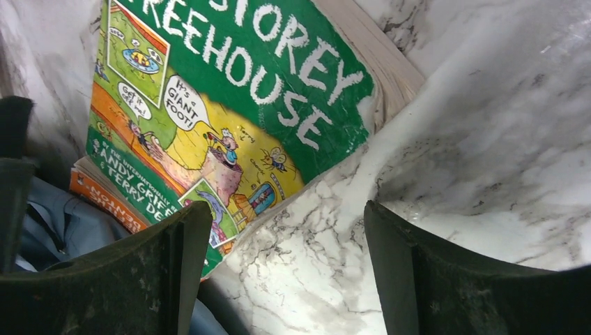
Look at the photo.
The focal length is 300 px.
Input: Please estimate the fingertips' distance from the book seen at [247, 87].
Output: The gap is 61 mm.
